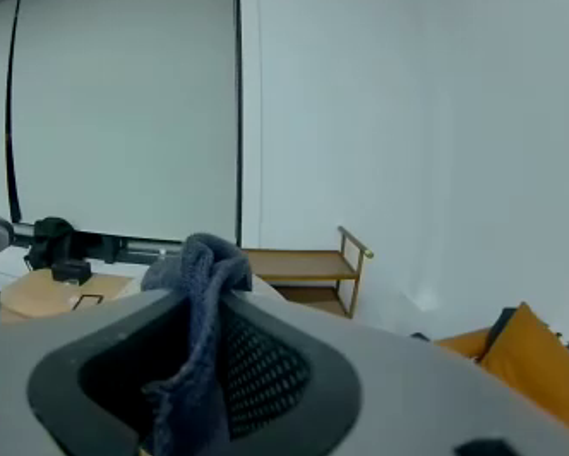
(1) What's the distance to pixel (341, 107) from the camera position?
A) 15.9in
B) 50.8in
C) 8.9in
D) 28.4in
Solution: B
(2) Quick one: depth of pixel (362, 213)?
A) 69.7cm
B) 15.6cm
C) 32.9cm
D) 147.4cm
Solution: D
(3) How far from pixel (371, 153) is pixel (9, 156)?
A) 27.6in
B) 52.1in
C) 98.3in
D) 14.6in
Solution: C
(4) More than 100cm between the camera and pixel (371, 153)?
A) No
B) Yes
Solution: B
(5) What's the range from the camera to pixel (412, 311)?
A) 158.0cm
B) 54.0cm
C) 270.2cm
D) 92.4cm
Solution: A
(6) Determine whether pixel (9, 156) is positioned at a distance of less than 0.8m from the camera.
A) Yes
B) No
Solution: B
